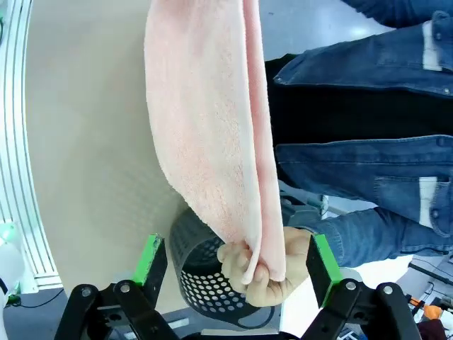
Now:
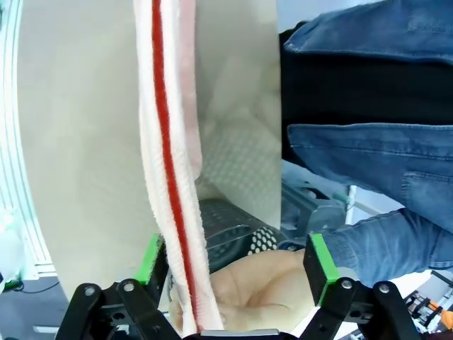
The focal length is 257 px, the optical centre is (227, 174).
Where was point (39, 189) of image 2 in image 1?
[46, 199]
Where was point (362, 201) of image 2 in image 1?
[334, 206]
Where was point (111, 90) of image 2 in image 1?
[116, 105]
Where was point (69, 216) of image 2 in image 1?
[75, 224]
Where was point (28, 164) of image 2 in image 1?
[36, 175]
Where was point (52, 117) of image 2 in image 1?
[60, 130]
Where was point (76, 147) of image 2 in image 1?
[83, 158]
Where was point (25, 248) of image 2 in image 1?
[24, 261]
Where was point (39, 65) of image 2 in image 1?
[47, 80]
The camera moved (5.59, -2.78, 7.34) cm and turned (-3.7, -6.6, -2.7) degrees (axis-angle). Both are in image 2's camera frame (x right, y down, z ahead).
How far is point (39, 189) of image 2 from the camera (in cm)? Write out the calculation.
Same point in image 1: (46, 199)
Lens distortion: too large to triangulate
Depth ≈ 45.4 cm
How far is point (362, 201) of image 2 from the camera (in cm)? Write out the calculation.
Same point in image 1: (334, 206)
Lens distortion: too large to triangulate
Depth ≈ 189.4 cm
